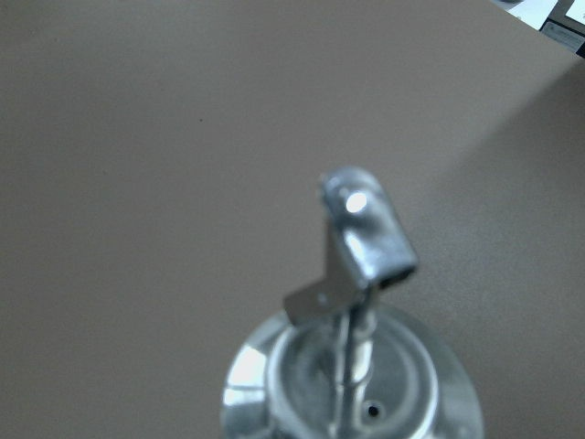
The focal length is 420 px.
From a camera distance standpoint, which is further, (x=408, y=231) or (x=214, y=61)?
(x=214, y=61)

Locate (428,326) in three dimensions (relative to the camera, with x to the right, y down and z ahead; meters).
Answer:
(0.097, 0.079, 0.305)

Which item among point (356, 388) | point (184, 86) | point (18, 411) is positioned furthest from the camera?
point (184, 86)

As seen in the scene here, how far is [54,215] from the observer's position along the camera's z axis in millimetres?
340

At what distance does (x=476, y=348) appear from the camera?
302 mm

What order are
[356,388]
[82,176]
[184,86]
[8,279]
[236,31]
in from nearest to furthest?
[356,388], [8,279], [82,176], [184,86], [236,31]

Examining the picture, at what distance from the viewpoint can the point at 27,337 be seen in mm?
297

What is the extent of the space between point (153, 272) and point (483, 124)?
0.32m

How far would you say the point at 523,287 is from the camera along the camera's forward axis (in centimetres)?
32.4

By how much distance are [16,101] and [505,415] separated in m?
0.48

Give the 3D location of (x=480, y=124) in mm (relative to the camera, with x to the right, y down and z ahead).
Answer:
(174, -87, 394)

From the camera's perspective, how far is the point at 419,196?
0.36 m

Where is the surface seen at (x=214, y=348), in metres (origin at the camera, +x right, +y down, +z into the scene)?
(-0.056, 0.092, 0.297)

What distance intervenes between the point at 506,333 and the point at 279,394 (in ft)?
0.65

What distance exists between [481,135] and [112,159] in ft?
1.08

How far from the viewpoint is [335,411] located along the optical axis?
18.8 cm

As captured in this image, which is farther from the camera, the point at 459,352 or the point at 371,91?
the point at 371,91

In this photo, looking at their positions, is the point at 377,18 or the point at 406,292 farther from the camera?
the point at 377,18

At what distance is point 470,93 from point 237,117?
0.23m

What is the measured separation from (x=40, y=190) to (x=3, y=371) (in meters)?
0.14

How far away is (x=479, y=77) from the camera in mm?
421

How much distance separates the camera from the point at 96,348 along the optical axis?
0.29 m

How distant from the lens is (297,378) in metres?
0.20
